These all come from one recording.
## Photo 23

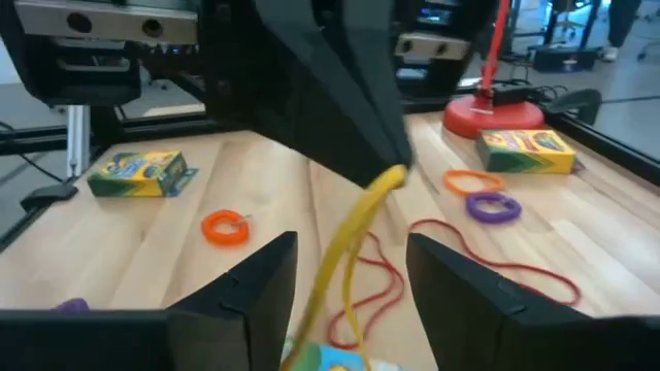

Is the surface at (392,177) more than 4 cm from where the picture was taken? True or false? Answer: True.
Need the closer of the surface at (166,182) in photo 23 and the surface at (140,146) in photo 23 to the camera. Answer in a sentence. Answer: The surface at (166,182) in photo 23 is nearer.
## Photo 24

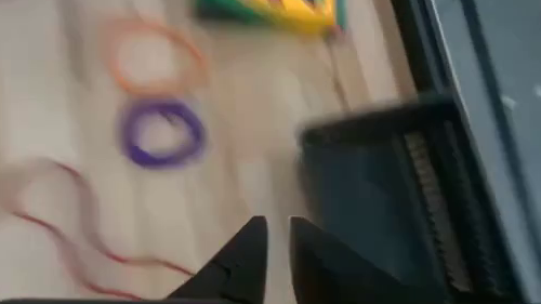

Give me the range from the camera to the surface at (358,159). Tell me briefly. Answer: Maybe 25.9 cm.
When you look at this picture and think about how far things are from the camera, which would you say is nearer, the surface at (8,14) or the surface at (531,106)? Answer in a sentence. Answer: The surface at (8,14) is closer.
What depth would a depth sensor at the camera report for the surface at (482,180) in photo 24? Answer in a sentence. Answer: I'd estimate 22.2 cm.
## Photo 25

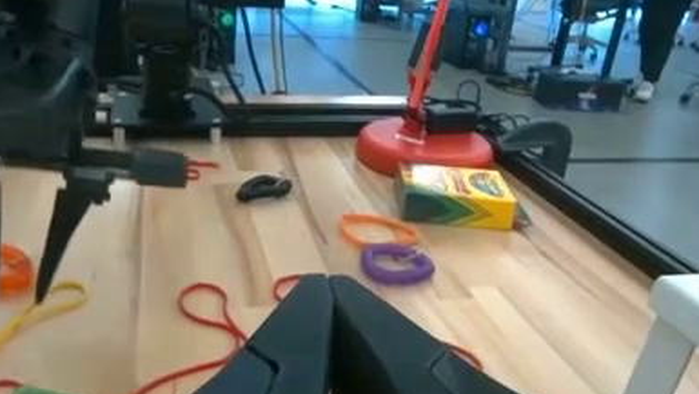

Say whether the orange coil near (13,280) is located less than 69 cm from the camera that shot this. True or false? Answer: True.
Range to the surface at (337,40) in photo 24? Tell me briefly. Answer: Somewhere near 27.3 cm.
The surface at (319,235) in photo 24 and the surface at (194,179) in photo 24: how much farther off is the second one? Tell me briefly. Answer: Around 13.7 cm deeper.
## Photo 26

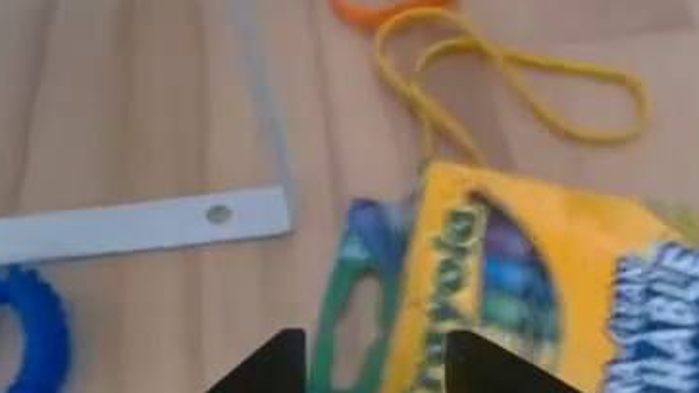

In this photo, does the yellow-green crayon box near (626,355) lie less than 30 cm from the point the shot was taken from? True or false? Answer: True.
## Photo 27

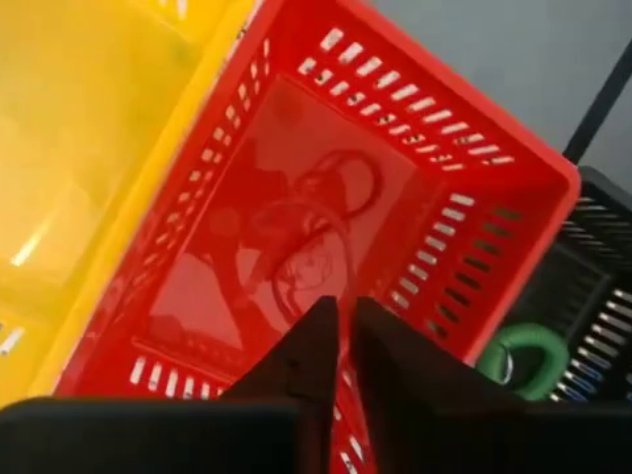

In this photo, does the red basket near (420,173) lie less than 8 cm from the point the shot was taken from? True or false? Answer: False.
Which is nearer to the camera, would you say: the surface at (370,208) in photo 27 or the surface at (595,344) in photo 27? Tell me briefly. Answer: Should be the surface at (370,208) in photo 27.
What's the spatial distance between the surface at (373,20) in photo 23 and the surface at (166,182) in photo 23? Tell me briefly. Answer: About 39.4 cm apart.
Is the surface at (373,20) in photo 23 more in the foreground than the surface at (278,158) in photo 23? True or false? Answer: True.
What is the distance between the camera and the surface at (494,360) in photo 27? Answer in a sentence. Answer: The camera is 19.9 cm from the surface at (494,360) in photo 27.
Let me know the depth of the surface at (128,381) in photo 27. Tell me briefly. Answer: Roughly 15.7 cm from the viewpoint.
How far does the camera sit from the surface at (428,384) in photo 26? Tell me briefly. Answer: 11.9 cm or so.
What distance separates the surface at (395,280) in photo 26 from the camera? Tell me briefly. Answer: Looks like 15.9 cm.
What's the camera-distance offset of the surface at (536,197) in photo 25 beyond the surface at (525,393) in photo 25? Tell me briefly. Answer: 26.8 cm farther.
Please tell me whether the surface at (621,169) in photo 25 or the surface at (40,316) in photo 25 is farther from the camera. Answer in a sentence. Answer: The surface at (621,169) in photo 25 sits farther back.
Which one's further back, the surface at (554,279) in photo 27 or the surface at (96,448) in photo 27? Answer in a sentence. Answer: That's the surface at (554,279) in photo 27.
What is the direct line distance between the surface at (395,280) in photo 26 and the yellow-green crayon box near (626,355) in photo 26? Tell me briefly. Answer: About 5.6 cm apart.
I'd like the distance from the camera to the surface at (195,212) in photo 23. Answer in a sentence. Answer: I'd say 38.9 cm.
